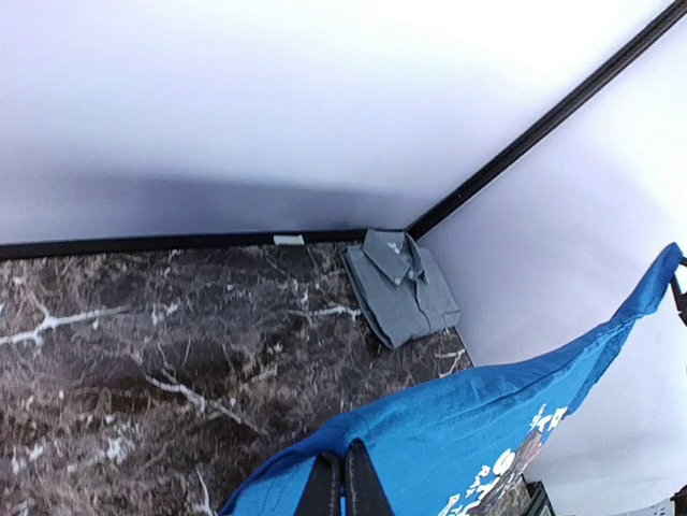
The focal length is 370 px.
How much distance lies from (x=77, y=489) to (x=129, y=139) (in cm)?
37.2

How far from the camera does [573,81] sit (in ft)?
1.905

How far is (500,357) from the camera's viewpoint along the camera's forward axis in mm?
794

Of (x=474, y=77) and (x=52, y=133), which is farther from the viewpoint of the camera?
(x=474, y=77)

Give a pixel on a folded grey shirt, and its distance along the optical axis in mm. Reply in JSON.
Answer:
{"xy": [404, 285], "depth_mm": 721}

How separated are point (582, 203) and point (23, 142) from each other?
2.976ft

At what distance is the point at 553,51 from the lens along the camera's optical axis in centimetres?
47.6

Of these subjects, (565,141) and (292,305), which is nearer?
(292,305)

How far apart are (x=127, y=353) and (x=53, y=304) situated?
109mm

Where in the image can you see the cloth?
(452, 429)

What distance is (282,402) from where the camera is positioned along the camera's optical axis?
46.7 centimetres

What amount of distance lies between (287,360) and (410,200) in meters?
0.452

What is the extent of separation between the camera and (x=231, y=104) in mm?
365

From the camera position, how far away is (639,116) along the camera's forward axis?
0.526 meters

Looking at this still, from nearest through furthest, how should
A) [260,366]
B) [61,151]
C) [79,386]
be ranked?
1. [61,151]
2. [79,386]
3. [260,366]

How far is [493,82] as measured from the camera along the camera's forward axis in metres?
0.508

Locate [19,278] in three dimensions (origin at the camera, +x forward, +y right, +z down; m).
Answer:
(0.327, -0.375, 0.023)

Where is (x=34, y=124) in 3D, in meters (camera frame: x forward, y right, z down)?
(0.253, -0.284, -0.128)

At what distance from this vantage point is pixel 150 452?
13.10 inches
